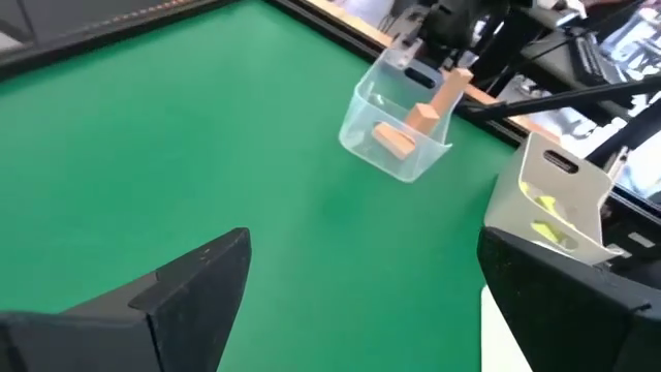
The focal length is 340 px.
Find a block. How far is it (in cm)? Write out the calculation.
Position in the image: (390, 137)
Edge pixels: (376, 124), (410, 152)
Span in the image = √((410 - 376)² + (152 - 124)²) = 44 px
Real span ≈ 5.4 cm
Depth = focal length × real span / span in the image = 340 × 5.4 / 44 = 41.7 cm
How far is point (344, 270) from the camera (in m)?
0.34
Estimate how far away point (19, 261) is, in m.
0.24
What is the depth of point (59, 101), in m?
0.34
